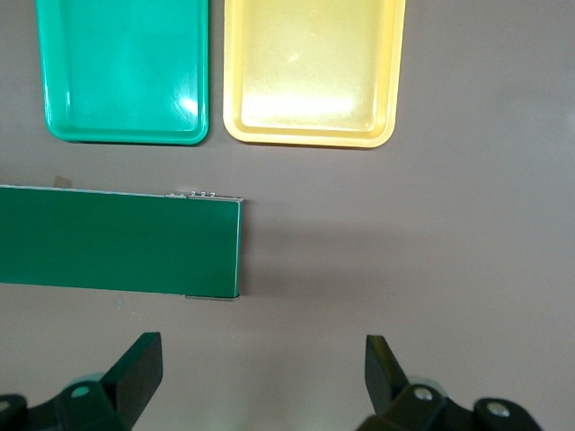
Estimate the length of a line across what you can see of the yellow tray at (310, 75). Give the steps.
Physical size ≈ 26.7 cm
Edge pixels: (224, 71), (399, 74)
Size in pixels = √((399 − 224)² + (74 − 71)²) = 175 px
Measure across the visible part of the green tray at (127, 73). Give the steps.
Physical size ≈ 25.3 cm
Edge pixels: (41, 72), (208, 72)
Size in pixels = 208 − 41 = 167 px
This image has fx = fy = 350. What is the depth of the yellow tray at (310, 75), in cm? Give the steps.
Depth = focal length × physical size / size in pixels = 350 × 26.7 / 175 = 53.4 cm
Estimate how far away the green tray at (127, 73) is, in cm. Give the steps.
Depth = focal length × physical size / size in pixels = 350 × 25.3 / 167 = 53.0 cm
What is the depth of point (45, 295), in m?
0.605
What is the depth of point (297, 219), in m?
0.585
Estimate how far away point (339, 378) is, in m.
0.633
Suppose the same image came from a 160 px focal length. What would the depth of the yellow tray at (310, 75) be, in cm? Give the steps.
Depth = focal length × physical size / size in pixels = 160 × 26.7 / 175 = 24.4 cm
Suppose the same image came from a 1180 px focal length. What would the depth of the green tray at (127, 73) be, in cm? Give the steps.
Depth = focal length × physical size / size in pixels = 1180 × 25.3 / 167 = 178.8 cm
